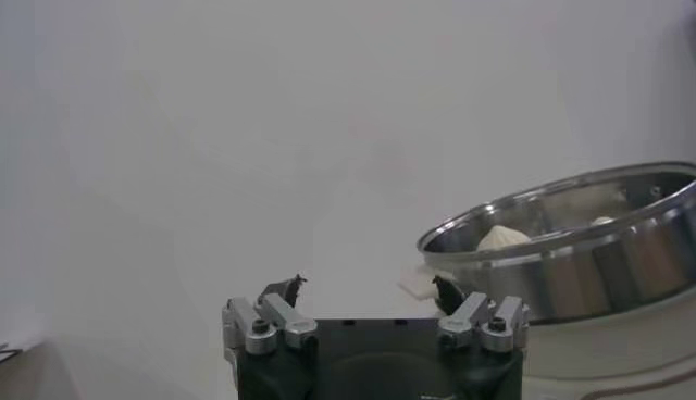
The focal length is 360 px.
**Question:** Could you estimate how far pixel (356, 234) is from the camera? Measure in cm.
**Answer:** It's about 70.5 cm away.

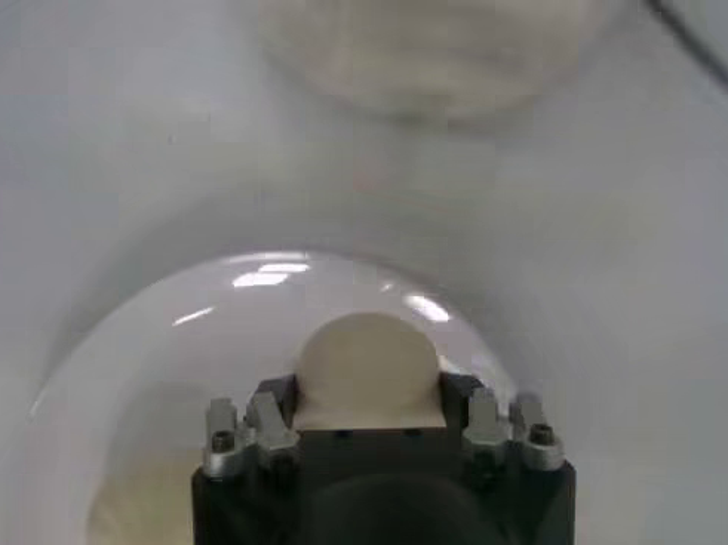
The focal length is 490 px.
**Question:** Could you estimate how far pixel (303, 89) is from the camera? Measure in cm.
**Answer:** It's about 33.2 cm away.

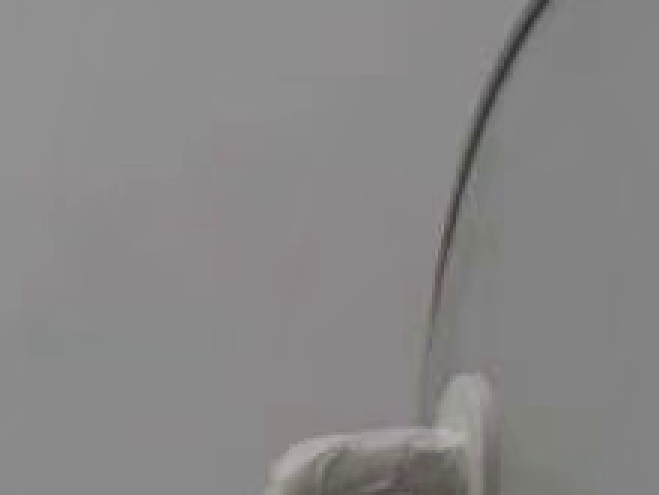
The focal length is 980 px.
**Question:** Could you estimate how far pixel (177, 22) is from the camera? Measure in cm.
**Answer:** It's about 60.7 cm away.

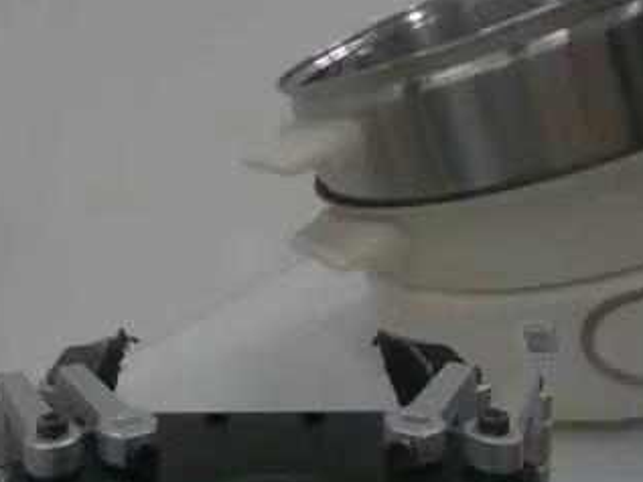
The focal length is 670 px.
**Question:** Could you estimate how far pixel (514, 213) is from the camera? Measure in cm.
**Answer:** It's about 33.2 cm away.

